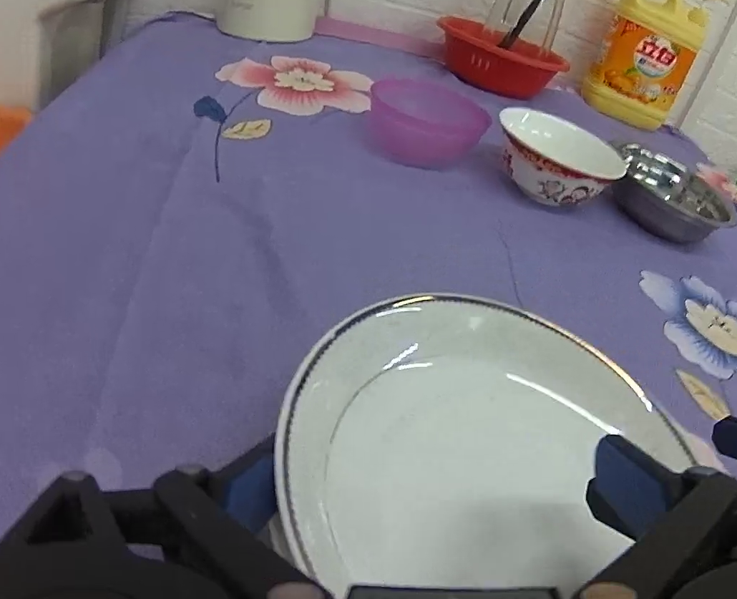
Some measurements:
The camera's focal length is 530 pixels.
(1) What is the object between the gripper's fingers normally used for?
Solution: Serving food
(2) Farther one, the purple floral tablecloth at column 116, row 280 or pixel column 413, row 232? Reply in plain English.
Solution: It would be pixel column 413, row 232.
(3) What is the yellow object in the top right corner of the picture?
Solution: A plastic bottle with an orange label
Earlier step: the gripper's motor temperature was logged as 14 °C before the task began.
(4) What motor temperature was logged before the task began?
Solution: 14 °C
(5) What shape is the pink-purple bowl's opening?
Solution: The bowl's opening is round.
